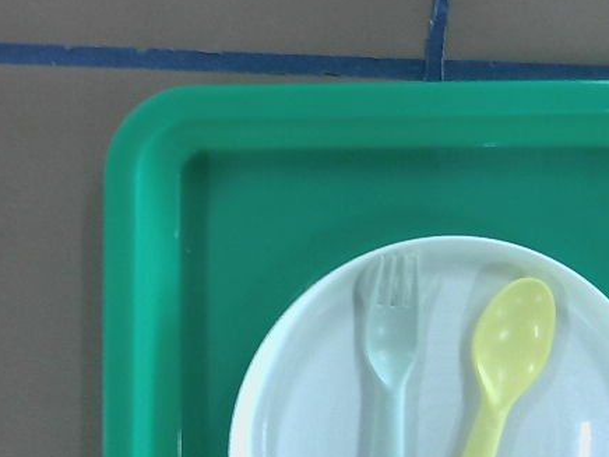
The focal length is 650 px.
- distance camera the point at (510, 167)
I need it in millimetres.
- 288 mm
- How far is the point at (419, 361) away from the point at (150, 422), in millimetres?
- 116 mm
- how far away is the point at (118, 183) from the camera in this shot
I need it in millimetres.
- 262 mm
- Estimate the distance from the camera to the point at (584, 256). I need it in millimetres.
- 288 mm
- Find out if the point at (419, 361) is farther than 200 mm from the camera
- yes
